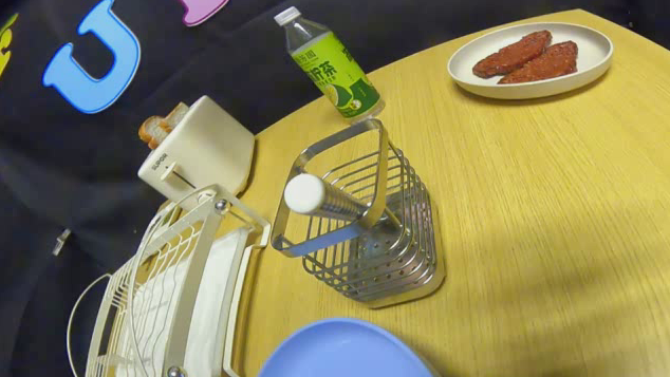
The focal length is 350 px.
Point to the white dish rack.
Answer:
(175,305)

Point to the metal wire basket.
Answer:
(366,227)

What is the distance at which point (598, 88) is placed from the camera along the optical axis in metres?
0.259

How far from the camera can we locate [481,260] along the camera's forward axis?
22.2cm

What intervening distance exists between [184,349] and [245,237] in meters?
0.200

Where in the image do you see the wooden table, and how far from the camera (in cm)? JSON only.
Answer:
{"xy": [639, 231], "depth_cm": 15.4}

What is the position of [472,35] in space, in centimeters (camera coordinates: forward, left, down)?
(52.4, -21.3, -32.4)

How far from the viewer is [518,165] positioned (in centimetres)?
25.9

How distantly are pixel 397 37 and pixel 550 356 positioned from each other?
2.207ft

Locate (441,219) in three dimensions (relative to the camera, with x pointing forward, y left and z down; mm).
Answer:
(273, -87, 28)

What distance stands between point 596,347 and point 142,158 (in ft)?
3.350

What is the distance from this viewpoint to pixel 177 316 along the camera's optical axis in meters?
0.251

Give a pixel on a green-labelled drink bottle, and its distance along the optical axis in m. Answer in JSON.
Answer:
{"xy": [329, 66], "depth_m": 0.421}

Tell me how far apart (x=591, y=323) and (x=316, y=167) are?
0.395 m

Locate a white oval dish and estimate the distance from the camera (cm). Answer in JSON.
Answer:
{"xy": [529, 61], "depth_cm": 33.1}

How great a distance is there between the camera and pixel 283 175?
526 mm

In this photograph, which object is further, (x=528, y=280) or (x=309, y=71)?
(x=309, y=71)

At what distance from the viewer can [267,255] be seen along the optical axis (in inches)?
15.74

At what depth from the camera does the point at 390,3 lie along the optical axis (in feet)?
1.920

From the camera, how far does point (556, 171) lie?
0.752 ft

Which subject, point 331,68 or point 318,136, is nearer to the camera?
point 331,68

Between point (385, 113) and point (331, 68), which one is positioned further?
point (385, 113)
